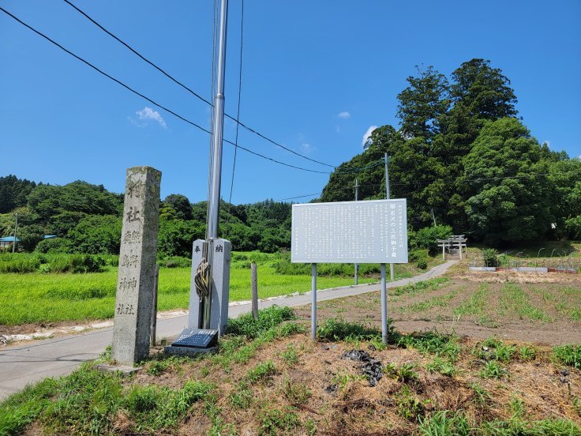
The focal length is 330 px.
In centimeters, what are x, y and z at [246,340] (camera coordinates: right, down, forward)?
(-77, 215, 578)

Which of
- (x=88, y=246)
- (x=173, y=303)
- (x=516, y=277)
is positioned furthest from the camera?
(x=88, y=246)

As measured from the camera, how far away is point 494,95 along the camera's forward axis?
4391 centimetres

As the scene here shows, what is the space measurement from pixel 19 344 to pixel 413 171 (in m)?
42.0

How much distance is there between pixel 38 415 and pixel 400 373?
3833 millimetres

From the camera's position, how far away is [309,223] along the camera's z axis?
5617 millimetres

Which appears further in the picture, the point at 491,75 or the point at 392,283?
the point at 491,75

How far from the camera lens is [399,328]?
6.01 m

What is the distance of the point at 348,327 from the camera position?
17.8 ft

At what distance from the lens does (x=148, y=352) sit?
4.95 meters

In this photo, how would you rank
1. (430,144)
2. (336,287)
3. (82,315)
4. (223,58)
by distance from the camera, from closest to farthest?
(223,58)
(82,315)
(336,287)
(430,144)

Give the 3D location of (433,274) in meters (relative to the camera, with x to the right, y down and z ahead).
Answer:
(11.69, 4.60, 26.92)

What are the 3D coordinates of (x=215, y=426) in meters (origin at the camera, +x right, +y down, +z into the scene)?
(-0.74, 2.03, 3.23)

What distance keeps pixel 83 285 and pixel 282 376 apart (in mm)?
12150

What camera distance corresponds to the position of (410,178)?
41656 millimetres

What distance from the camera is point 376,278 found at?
27.6 m

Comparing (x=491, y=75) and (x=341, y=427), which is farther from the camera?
(x=491, y=75)

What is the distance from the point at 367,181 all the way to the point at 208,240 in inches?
1673

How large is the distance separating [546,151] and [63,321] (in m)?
61.1

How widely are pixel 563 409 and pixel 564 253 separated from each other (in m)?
38.1

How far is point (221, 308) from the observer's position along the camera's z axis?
6.04 m

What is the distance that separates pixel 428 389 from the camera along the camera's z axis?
3.49 meters

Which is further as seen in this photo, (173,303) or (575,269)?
(575,269)
